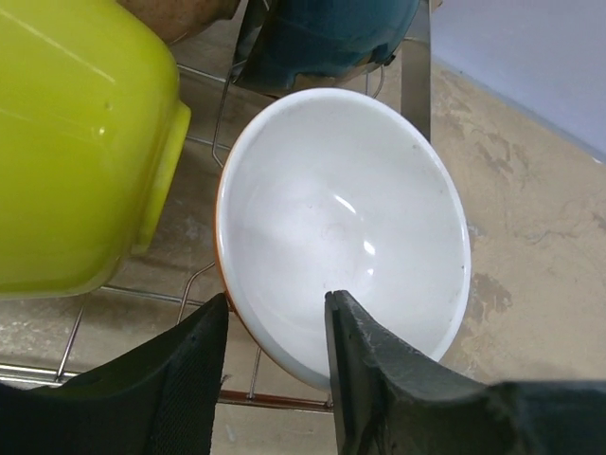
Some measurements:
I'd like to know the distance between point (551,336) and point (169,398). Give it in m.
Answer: Roughly 0.328 m.
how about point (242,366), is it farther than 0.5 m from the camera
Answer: no
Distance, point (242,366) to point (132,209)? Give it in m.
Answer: 0.138 m or so.
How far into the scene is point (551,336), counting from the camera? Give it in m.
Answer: It's roughly 0.314 m from the lens.
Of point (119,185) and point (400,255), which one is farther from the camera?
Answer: My answer is point (400,255).
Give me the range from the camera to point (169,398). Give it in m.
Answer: Depth: 0.077 m.
